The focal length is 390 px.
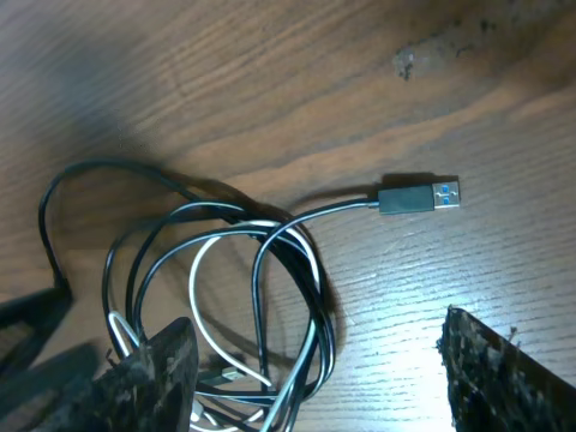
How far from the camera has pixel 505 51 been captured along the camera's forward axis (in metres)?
0.17

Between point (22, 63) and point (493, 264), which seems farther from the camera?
point (22, 63)

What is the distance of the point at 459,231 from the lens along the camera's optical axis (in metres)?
0.19

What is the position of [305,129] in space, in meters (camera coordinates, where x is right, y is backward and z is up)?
(0.010, -0.219, 0.049)

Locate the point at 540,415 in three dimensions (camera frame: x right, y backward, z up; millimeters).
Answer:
(43, -64, -34)

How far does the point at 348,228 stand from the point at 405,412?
0.12 m

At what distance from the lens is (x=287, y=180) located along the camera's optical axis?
230 millimetres

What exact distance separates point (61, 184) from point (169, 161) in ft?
0.37

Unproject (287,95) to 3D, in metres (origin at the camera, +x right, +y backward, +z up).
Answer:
(0.000, -0.219, 0.068)

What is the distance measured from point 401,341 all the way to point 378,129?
0.392 ft

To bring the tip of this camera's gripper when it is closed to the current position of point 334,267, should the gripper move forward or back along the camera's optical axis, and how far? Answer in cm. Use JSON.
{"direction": "forward", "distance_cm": 13.3}

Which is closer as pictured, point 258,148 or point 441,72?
point 441,72

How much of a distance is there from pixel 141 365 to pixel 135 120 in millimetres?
226

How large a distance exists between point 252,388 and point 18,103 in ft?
0.94

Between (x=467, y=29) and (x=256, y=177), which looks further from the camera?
(x=256, y=177)

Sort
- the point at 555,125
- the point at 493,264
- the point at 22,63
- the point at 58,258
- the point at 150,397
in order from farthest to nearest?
the point at 58,258 → the point at 22,63 → the point at 493,264 → the point at 555,125 → the point at 150,397

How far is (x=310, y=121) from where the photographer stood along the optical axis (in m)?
0.22

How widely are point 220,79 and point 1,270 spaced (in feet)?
0.97

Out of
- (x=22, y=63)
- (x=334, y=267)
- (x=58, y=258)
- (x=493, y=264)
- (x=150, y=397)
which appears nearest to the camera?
(x=150, y=397)

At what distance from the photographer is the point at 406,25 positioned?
18.6 cm

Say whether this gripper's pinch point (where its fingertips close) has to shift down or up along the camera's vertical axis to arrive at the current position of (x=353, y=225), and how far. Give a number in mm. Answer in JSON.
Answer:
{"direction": "up", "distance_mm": 29}

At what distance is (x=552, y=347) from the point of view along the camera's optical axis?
0.18m

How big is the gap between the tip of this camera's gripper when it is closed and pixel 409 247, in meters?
0.13

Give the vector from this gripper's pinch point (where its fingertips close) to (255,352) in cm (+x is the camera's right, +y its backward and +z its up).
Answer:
(-2.8, -17.1, -5.8)

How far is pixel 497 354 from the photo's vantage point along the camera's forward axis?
0.08m

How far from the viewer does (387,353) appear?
22.4 centimetres

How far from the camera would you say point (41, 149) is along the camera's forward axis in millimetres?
318
